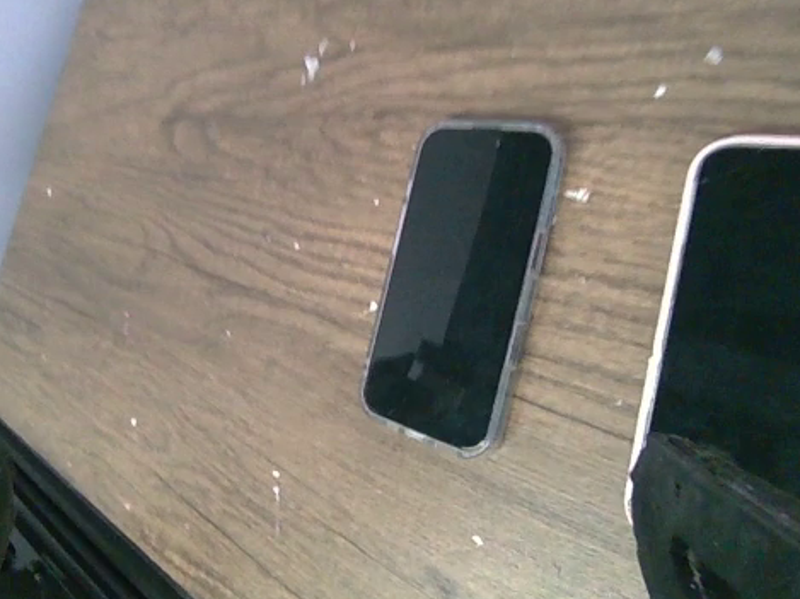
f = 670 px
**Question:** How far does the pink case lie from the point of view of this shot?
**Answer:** 22.6 centimeters

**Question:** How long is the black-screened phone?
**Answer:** 15.3 centimeters

